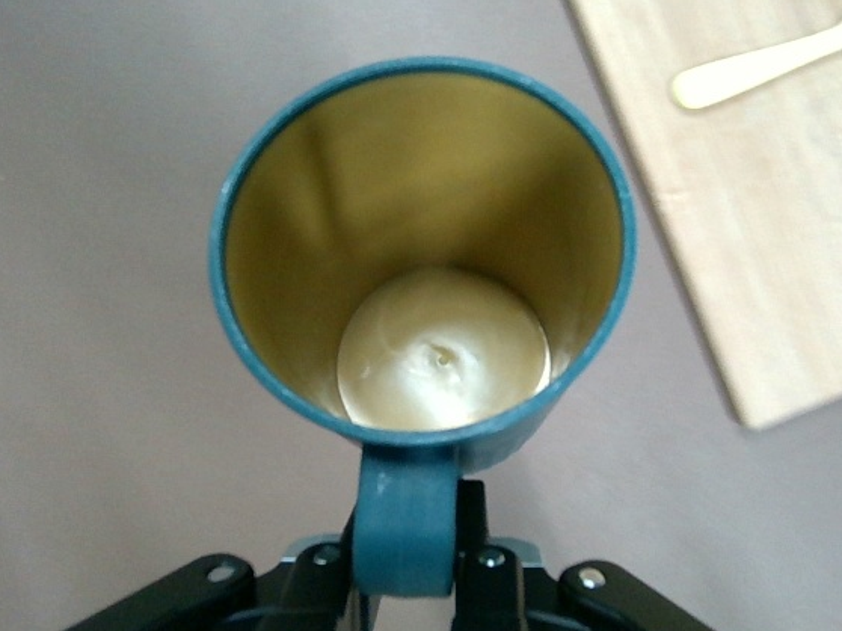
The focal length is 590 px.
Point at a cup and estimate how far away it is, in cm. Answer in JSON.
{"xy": [423, 233], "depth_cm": 17.9}
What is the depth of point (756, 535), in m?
0.36
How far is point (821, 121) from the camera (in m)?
0.34
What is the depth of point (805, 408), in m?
0.35
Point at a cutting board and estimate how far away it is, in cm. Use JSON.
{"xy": [792, 190], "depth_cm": 34.3}
